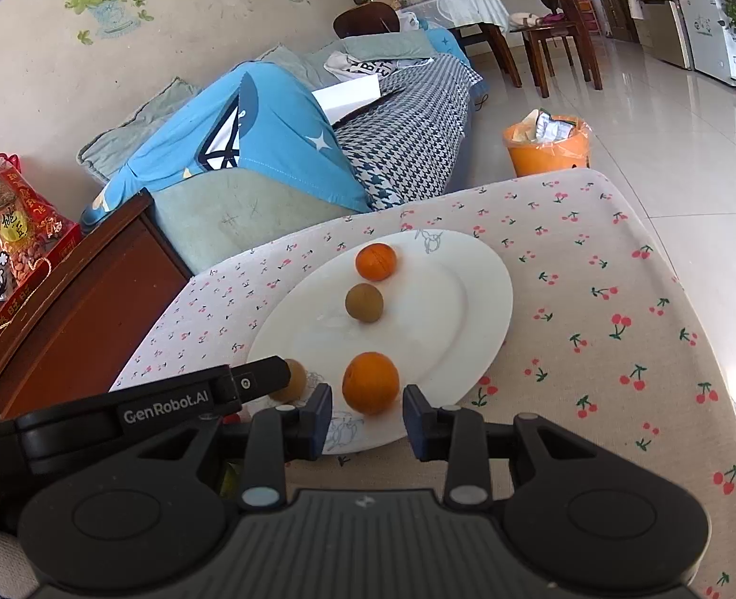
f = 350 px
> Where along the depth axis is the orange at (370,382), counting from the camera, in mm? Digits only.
148
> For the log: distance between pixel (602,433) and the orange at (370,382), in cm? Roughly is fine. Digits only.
11
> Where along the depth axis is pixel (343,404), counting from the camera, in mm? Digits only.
204
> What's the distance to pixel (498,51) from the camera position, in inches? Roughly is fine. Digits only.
74
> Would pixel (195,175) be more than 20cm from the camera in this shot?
yes
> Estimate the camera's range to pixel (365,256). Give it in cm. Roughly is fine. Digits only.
28
